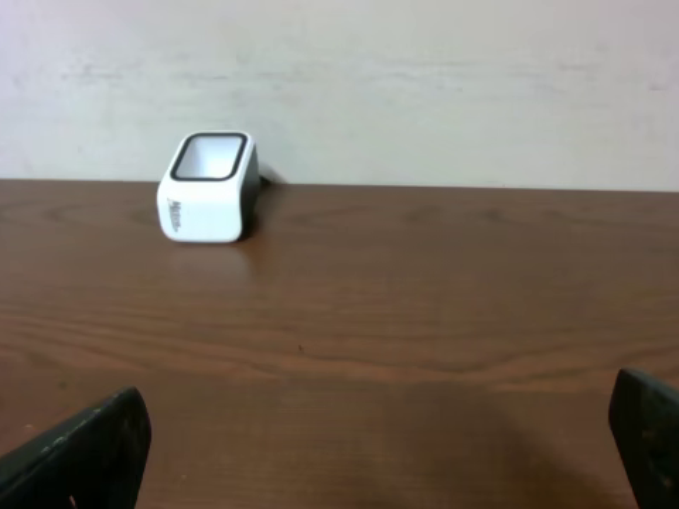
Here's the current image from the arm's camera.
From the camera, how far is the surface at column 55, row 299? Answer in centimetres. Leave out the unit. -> 42.5
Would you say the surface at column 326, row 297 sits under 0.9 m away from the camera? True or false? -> True
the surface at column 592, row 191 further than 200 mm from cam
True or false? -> True
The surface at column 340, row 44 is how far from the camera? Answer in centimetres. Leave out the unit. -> 52.4
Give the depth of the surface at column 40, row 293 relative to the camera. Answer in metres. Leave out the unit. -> 0.433
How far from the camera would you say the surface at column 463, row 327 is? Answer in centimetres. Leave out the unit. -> 36.3
